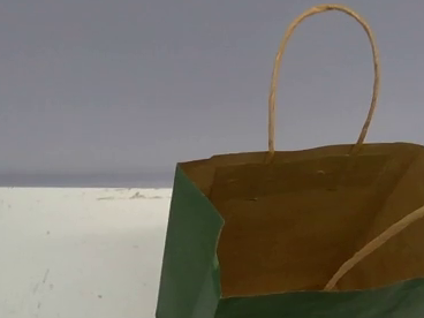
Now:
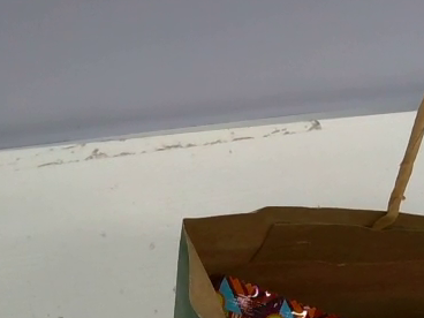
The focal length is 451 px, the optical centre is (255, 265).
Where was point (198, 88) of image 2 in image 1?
hidden
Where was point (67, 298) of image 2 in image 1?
[106, 284]
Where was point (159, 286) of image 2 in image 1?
hidden
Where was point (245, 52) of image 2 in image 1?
[247, 136]
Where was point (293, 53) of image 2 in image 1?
[279, 140]
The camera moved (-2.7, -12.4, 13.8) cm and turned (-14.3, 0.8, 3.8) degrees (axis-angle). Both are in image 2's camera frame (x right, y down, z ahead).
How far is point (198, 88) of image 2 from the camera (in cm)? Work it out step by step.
Match in image 1: hidden, so can't triangulate
Estimated depth ≈ 43.2 cm
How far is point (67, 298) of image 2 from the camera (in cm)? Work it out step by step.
Match in image 1: (106, 284)
Lens distortion: small
Corrected for the turn = (106, 284) rotated by (14.3, -0.8, -3.8) degrees = (94, 180)
Disparity in y = 180 - 298 = -118 px
Pixels from centre = 180 - 265 = -85 px
Depth = (focal length * move down - pixels from centre * move ahead) / disparity = (451 * (-12.4) - (-85) * 13.8) / (-118) = (-5592.4 - (-1173)) / (-118) = -4419.4 / (-118) = 37.5 cm
